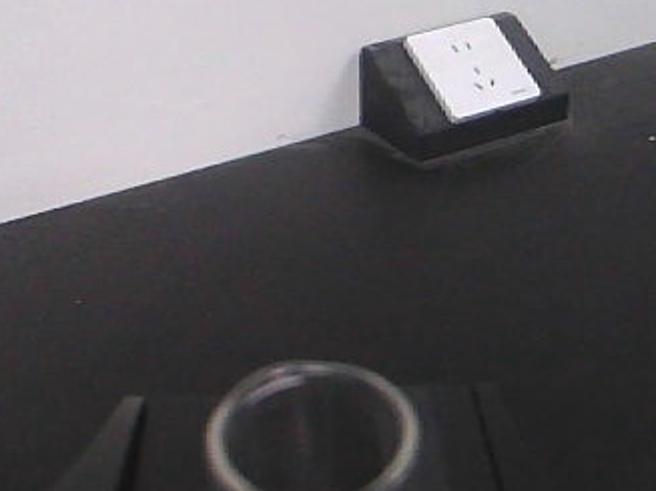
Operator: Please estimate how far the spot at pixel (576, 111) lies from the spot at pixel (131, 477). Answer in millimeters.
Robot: 770 millimetres.
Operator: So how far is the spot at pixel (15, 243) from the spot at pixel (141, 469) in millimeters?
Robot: 607 millimetres.
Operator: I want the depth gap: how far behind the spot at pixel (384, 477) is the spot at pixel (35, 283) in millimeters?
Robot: 545 millimetres.
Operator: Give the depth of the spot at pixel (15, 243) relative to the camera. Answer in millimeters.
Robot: 677 millimetres.
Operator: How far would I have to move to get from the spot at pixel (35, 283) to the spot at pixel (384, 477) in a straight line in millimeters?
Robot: 578 millimetres.
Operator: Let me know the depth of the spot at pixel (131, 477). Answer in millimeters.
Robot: 100 millimetres.
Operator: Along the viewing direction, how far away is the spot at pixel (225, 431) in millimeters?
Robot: 88 millimetres.
